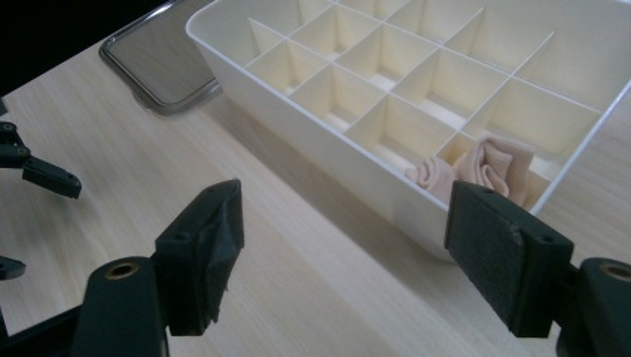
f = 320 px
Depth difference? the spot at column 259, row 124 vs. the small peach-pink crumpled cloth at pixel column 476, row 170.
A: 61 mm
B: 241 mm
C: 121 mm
C: 121 mm
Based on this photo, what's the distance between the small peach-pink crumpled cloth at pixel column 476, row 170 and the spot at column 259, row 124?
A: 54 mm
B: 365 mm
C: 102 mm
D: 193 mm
D: 193 mm
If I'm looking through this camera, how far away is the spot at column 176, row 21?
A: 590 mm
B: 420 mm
B: 420 mm
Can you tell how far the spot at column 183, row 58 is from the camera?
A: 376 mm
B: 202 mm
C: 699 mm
A: 376 mm
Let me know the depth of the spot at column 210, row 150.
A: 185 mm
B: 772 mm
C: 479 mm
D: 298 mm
D: 298 mm
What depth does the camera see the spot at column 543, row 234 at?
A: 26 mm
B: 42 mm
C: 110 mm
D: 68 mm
D: 68 mm
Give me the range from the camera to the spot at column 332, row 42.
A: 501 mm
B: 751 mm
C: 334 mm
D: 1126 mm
C: 334 mm
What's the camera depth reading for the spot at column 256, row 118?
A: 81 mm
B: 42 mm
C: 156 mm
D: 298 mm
D: 298 mm
